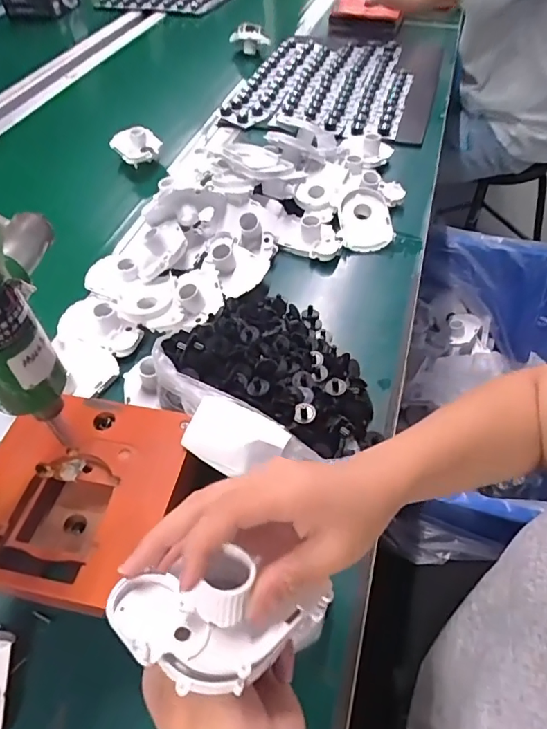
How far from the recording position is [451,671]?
13.12 inches

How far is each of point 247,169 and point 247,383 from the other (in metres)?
0.352

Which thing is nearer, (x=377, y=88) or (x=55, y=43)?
(x=377, y=88)

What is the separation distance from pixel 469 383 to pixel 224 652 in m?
0.635

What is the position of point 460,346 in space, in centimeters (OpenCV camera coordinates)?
(35.4, -3.3, 90.9)

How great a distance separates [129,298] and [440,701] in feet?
1.549

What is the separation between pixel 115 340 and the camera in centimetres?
53.1

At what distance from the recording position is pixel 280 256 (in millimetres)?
624

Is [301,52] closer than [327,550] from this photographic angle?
No

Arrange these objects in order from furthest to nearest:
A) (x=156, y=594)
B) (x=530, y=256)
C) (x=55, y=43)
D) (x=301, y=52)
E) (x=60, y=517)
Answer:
(x=55, y=43), (x=301, y=52), (x=530, y=256), (x=60, y=517), (x=156, y=594)

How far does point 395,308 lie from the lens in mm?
559

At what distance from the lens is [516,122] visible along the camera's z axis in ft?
3.450

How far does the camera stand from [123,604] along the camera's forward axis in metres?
0.228

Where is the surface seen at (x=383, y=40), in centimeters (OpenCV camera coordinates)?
(22.6, -66.8, 99.1)

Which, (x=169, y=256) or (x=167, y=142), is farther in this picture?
(x=167, y=142)

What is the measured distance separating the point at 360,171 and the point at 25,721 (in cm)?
71.1

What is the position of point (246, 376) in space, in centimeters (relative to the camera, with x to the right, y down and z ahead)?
(-2.4, 1.1, 43.1)

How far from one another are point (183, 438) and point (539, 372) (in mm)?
289

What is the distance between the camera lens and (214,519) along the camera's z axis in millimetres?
230

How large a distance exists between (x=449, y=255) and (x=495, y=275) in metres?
0.085

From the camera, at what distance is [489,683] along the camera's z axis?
0.280 m

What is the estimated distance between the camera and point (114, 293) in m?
0.574

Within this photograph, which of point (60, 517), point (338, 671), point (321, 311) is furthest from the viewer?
point (321, 311)
